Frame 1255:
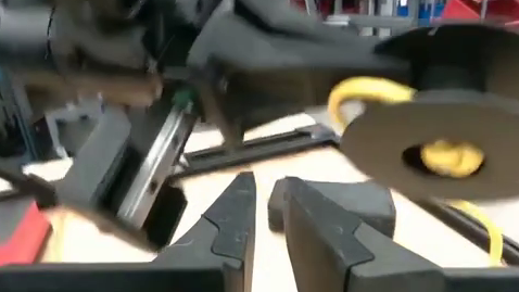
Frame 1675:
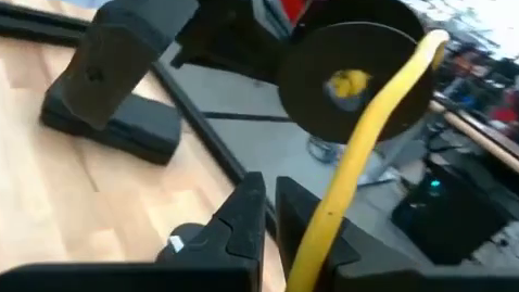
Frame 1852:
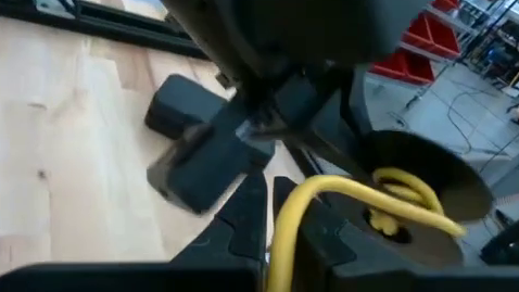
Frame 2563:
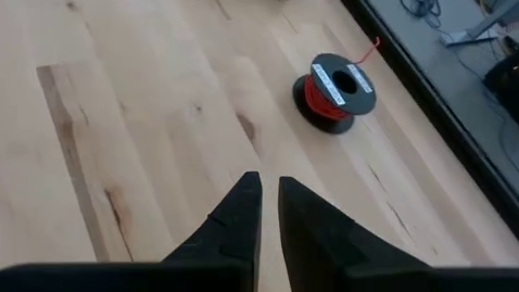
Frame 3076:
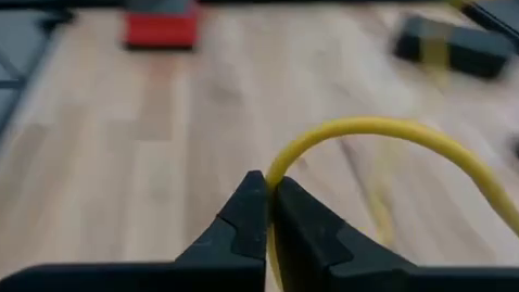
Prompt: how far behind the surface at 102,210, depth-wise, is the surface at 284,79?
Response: It's 16.7 centimeters deeper.

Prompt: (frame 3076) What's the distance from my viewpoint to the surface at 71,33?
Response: 52.3 centimeters.

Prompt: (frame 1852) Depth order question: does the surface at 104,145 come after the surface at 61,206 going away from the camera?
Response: Yes

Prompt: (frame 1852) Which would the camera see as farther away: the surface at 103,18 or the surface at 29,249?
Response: The surface at 103,18 is farther.

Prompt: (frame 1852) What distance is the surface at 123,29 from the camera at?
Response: Its depth is about 51.3 centimeters.

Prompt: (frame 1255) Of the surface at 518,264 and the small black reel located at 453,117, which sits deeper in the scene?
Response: That's the surface at 518,264.

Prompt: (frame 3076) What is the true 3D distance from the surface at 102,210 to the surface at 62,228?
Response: Around 3.5 centimeters.

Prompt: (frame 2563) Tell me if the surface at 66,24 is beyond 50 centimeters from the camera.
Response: No

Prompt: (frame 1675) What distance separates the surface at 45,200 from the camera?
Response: Maybe 30.9 centimeters.

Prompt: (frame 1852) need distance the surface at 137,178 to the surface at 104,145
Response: I get 5.2 centimeters.

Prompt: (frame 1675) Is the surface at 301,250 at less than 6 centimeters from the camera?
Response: No

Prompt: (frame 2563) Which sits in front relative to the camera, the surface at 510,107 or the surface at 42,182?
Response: The surface at 42,182 is nearer.

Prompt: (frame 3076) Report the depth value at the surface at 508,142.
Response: I'd say 42.3 centimeters.

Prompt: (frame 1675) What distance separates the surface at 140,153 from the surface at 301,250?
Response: Roughly 37.5 centimeters.

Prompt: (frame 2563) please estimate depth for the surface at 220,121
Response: It's about 27.7 centimeters away.

